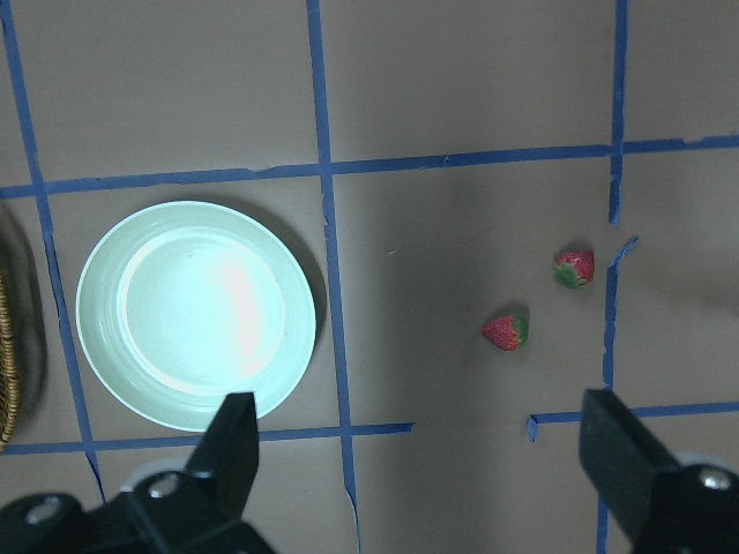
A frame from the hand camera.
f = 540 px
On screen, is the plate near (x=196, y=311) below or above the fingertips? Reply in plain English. The plate near (x=196, y=311) appears above the fingertips in the picture.
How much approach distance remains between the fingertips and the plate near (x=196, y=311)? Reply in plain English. Counting only the direction the gripper points, the plate near (x=196, y=311) is ahead of the jaw tips by 0.297 m.
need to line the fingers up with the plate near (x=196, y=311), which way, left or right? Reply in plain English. To center on the plate near (x=196, y=311), the arm must translate left.
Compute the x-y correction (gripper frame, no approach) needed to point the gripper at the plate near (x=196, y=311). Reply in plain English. In the end effector's frame, pointing the fingers straight at the plate near (x=196, y=311) calls for a shift of 0.175 m to the left and 0.056 m down.
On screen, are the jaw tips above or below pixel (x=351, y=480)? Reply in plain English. The jaw tips appear above pixel (x=351, y=480) in the photo.
